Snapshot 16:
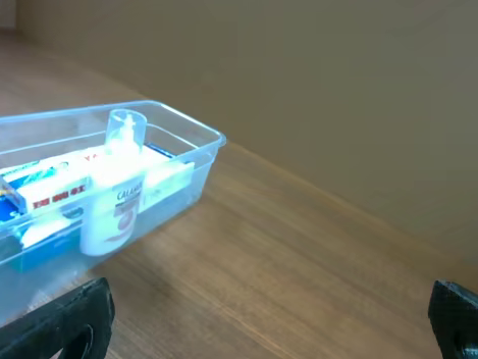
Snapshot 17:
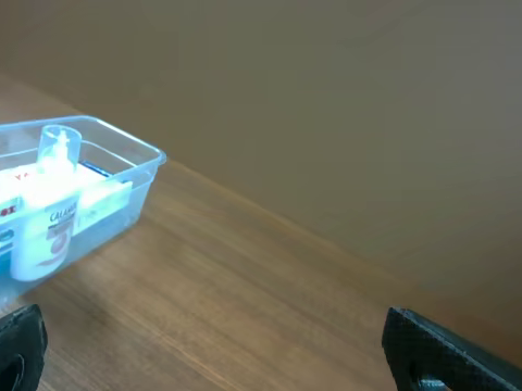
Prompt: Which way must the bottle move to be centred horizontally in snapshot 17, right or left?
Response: right

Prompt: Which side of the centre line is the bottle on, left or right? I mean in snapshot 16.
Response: left

